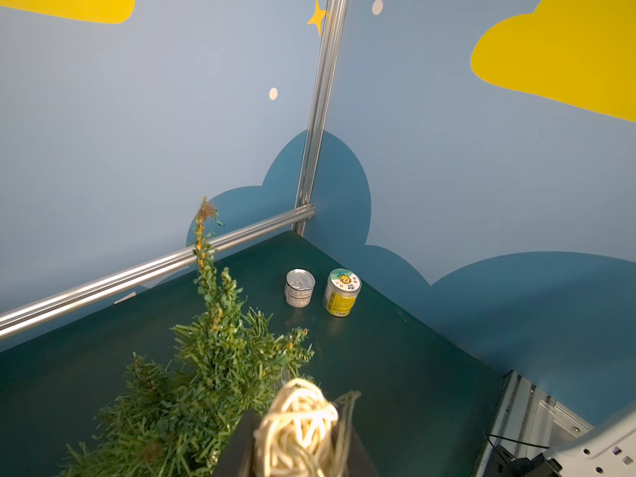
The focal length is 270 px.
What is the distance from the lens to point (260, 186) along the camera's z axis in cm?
76.2

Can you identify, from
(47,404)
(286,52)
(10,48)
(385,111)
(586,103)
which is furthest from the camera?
(385,111)

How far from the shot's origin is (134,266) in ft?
1.826

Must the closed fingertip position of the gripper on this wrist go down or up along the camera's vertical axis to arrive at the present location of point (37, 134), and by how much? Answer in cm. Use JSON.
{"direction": "up", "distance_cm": 20.1}

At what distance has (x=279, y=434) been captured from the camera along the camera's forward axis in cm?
7.5

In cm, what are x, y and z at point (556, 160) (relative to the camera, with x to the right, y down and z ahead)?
(41.1, -12.5, 51.9)

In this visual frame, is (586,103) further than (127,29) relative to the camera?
Yes

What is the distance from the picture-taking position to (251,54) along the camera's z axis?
1.861ft

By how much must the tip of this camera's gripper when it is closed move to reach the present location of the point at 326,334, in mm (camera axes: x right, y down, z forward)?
(25, 154, 525)

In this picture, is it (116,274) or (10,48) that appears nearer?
(10,48)

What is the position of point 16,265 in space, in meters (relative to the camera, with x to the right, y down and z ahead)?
(-0.520, 0.042, 0.407)

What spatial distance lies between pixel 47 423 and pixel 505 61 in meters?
0.941

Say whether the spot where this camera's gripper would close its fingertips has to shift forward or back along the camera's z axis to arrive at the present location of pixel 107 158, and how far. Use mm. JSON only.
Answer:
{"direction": "forward", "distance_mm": 356}

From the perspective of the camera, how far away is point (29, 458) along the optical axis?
323mm

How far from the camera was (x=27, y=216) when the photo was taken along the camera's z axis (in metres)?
0.393

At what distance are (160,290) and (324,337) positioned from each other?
400 mm

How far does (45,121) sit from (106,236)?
212 mm

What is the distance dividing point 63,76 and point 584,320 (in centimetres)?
96.9

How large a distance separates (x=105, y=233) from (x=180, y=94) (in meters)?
0.296

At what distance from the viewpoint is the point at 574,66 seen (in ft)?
1.561

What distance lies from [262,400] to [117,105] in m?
0.492

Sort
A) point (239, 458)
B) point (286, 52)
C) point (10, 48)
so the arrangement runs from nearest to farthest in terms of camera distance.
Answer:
point (239, 458)
point (10, 48)
point (286, 52)

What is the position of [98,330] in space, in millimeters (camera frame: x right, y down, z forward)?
(-441, 172, 485)

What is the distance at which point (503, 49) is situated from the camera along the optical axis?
0.519 metres

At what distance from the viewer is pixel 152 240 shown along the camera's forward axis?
58.5 centimetres

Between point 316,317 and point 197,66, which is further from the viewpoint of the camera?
point 316,317

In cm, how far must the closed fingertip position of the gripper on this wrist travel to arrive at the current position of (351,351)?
54.6
